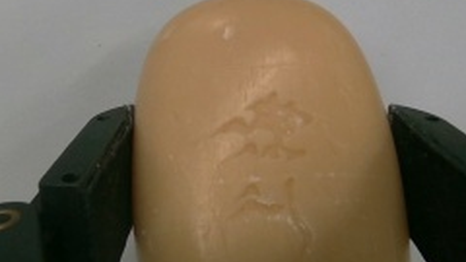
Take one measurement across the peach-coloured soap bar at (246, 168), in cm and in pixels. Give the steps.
True span ≈ 5.3 cm
Opposite edges: (134, 168), (397, 168)
Span in pixels = 397 - 134 = 263 px
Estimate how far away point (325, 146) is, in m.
0.08
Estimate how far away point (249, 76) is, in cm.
8.4
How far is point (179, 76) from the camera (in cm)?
8.7
